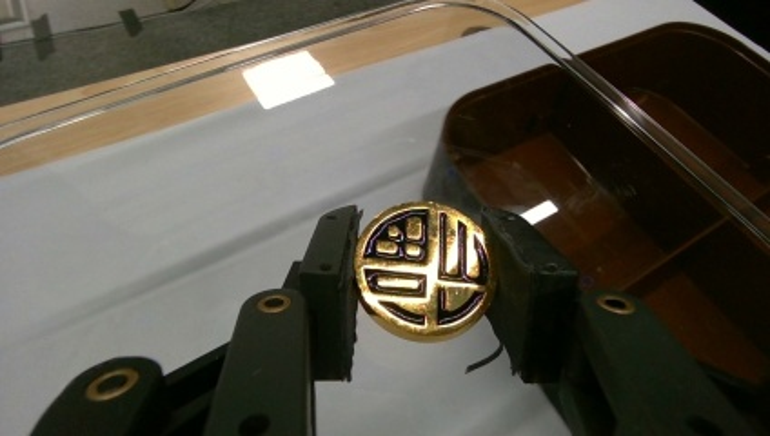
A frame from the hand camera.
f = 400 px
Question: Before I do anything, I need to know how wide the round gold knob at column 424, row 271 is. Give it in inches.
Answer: About 1.2 in, judging by the image.

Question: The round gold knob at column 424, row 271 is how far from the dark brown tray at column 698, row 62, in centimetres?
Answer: My estimate is 33.1 cm.

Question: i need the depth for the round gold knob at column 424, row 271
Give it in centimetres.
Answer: Looks like 8.9 cm.

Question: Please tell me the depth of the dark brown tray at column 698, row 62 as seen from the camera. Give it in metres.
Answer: Somewhere near 0.293 m.

